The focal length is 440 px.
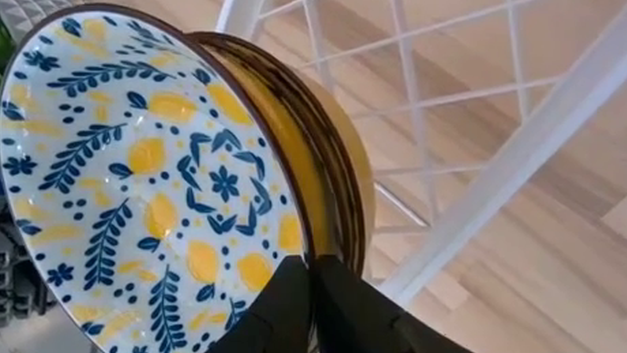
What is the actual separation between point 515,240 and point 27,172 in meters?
0.29

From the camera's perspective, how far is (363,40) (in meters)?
0.33

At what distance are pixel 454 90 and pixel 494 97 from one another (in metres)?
0.03

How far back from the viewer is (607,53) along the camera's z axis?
0.413 ft

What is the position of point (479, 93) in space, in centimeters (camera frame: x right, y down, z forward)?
(10.4, -5.2, 29.3)

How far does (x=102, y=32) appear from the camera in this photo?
0.12 metres

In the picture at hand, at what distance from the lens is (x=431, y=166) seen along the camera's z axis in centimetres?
32.3

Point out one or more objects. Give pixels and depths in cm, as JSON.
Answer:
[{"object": "top floral bowl", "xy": [154, 179], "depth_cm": 16.8}]

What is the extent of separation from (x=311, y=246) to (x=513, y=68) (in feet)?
0.74

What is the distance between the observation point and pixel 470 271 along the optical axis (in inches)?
12.83

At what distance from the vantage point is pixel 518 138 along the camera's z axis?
0.483 feet

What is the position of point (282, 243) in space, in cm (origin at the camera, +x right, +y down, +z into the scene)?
(-1.0, 2.2, 14.4)

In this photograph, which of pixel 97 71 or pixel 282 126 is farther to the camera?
pixel 97 71

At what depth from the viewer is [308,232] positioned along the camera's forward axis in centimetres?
10.5

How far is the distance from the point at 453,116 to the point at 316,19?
4.91 inches

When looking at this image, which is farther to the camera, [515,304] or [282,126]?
[515,304]

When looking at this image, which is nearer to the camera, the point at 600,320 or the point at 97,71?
the point at 97,71

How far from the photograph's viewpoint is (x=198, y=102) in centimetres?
14.8
